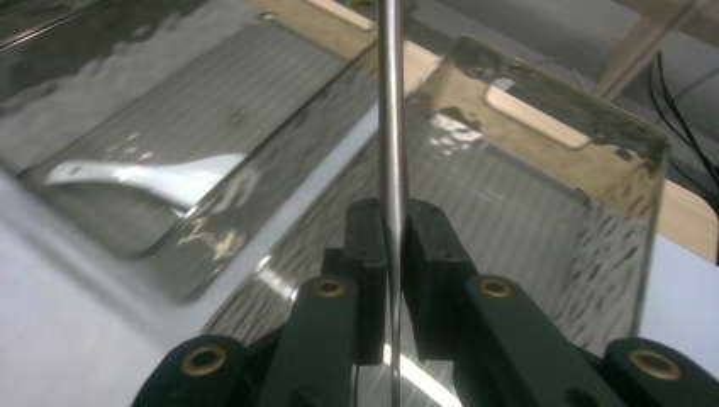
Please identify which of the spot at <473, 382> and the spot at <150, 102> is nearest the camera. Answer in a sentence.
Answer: Weighing the spot at <473, 382> against the spot at <150, 102> for camera distance, the nearer is the spot at <473, 382>.
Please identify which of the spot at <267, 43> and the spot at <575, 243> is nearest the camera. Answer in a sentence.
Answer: Weighing the spot at <267, 43> against the spot at <575, 243> for camera distance, the nearer is the spot at <575, 243>.
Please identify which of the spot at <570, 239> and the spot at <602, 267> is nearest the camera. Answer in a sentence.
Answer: Weighing the spot at <570, 239> against the spot at <602, 267> for camera distance, the nearer is the spot at <602, 267>.
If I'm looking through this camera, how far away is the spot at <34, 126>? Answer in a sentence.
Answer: The spot at <34, 126> is at a depth of 23.0 cm.
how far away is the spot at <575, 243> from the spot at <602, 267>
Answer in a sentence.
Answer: The spot at <602, 267> and the spot at <575, 243> are 5.1 cm apart.
